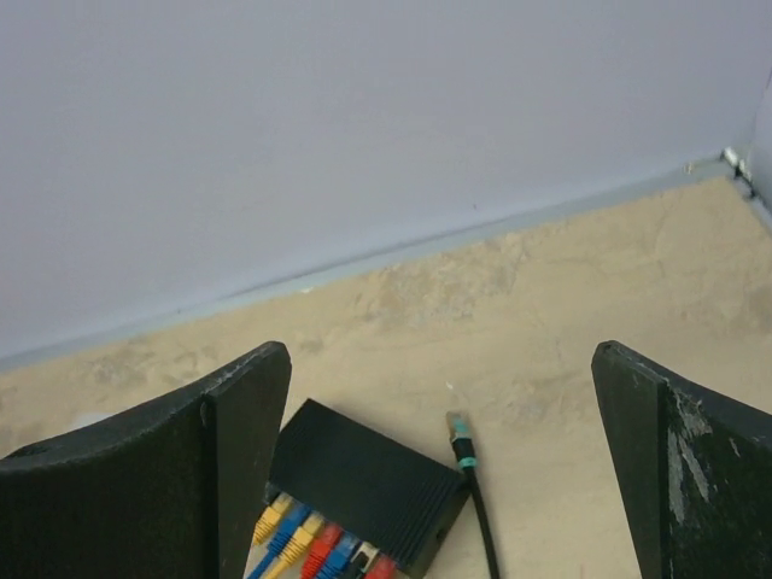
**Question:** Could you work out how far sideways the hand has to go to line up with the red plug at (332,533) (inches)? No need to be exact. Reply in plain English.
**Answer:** The lateral move that lines the hand up with the red plug at (332,533) is 3 inches to the left.

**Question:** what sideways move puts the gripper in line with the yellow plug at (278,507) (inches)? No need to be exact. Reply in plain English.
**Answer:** The left-right offset of the yellow plug at (278,507) with respect to the end effector is 4 inches to the left.

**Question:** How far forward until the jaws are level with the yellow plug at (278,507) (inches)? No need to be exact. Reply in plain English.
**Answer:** The along-axis distance from the fingertips to the yellow plug at (278,507) works out to 2 inches.

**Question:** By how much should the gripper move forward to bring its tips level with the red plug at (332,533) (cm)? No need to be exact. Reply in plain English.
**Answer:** In the pointing direction, the distance still to close between the jaws and the red plug at (332,533) is 4 centimetres.

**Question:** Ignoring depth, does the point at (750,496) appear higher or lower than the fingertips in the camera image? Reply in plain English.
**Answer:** The point at (750,496) is lower in the camera image.

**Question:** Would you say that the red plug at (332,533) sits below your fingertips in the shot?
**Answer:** Yes.

